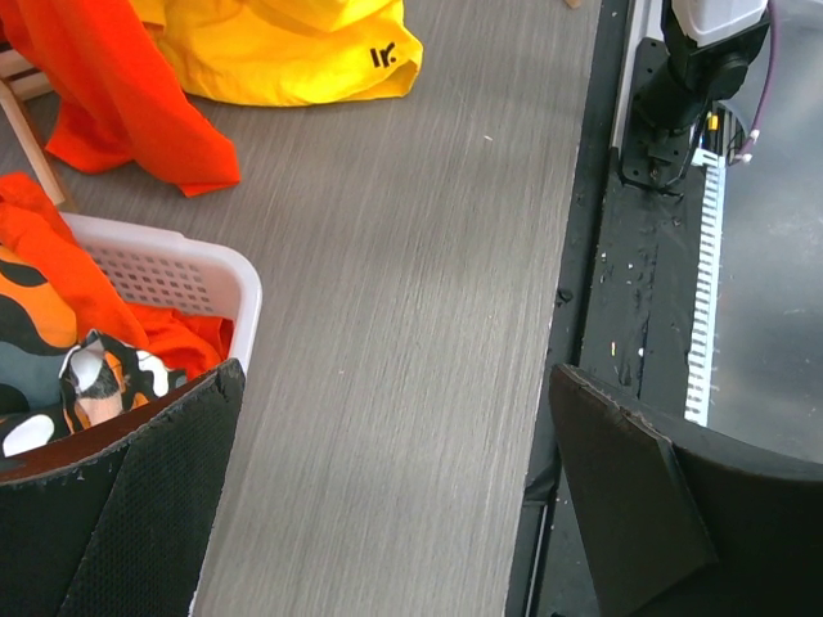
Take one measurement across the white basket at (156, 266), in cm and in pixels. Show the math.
Real size ~ 14.3 cm
Opposite edges: (79, 215), (257, 321)
Size in pixels = sqrt((257 - 79)**2 + (321 - 215)**2) = 207 px
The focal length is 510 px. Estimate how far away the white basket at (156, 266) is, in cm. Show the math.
Distance from the camera = focal length * real size / size in pixels = 510 * 14.3 / 207 = 35.2 cm
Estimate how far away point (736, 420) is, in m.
0.462
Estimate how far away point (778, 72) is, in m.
0.600
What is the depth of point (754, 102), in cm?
58.2
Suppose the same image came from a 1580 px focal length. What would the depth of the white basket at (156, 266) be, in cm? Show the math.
Distance from the camera = focal length * real size / size in pixels = 1580 * 14.3 / 207 = 109.1 cm
